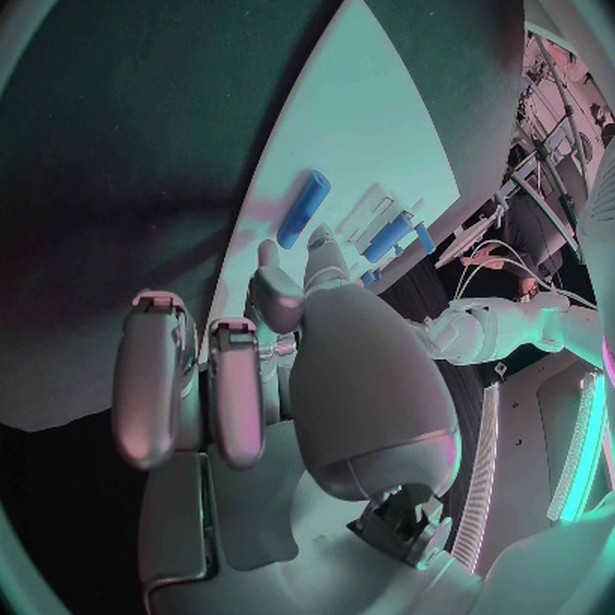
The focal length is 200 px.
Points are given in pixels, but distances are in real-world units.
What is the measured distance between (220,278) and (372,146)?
15.0 centimetres

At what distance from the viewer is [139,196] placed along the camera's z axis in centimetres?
7.5

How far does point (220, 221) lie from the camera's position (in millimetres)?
121

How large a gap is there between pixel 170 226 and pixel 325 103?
0.10m

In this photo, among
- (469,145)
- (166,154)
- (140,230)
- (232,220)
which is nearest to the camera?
(166,154)

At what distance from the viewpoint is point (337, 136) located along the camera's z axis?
0.11 meters

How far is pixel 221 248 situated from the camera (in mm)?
142

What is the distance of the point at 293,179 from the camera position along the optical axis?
0.395 feet

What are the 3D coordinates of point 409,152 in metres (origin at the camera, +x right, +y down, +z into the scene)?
(0.091, -0.110, 0.145)

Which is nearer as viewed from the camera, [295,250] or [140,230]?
[140,230]

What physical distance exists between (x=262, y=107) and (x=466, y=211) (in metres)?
0.62

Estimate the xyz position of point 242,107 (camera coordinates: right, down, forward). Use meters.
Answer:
(-0.030, -0.072, 0.071)

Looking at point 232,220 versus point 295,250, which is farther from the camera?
point 295,250

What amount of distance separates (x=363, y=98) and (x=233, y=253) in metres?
0.12

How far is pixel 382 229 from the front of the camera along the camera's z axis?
20.3 centimetres

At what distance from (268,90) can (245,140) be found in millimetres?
24

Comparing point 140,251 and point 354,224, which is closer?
point 140,251

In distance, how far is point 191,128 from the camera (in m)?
0.07

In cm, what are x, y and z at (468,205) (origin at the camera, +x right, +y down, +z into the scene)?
(42.6, -21.4, 40.6)

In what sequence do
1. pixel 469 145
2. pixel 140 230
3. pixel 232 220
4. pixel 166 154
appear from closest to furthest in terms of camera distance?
pixel 166 154 < pixel 140 230 < pixel 232 220 < pixel 469 145

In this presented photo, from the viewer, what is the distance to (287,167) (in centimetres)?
11.1

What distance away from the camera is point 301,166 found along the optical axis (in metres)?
0.11

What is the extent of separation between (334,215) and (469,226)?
1782 millimetres
